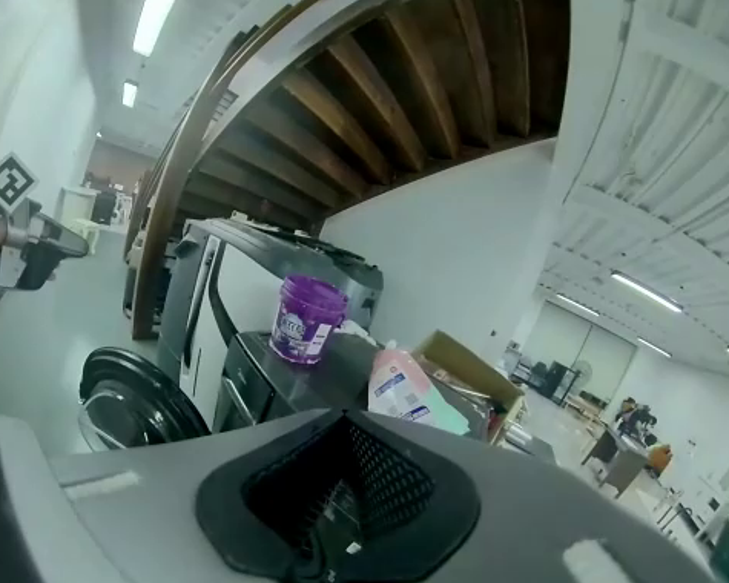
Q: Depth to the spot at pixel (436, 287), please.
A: I'd say 65.7 in.
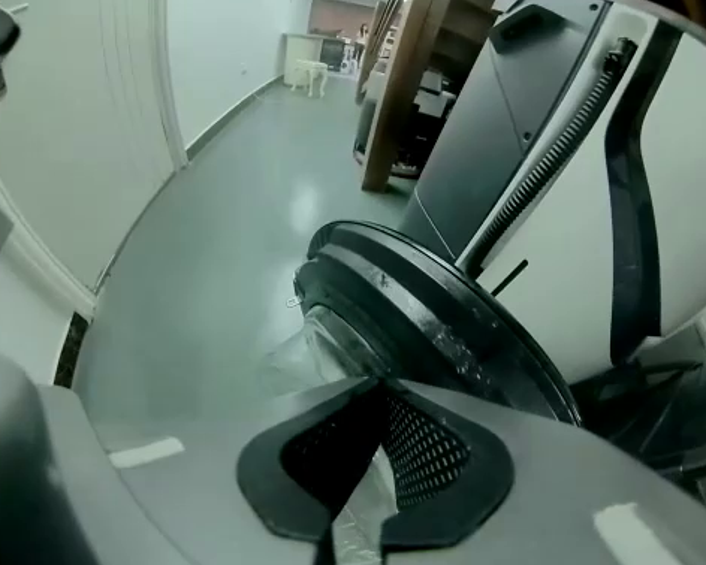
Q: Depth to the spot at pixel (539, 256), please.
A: I'd say 11.3 in.
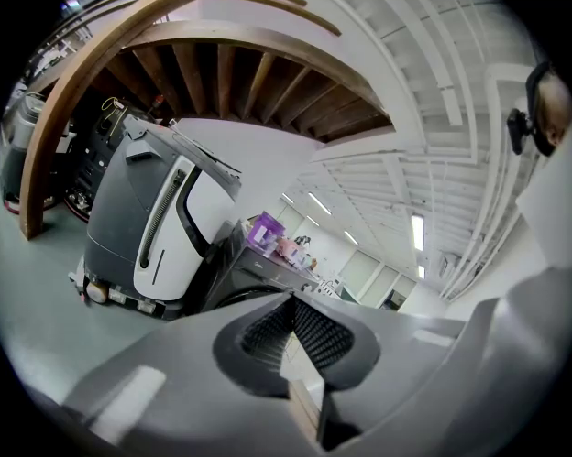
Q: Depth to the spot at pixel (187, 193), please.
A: I'd say 20.5 in.
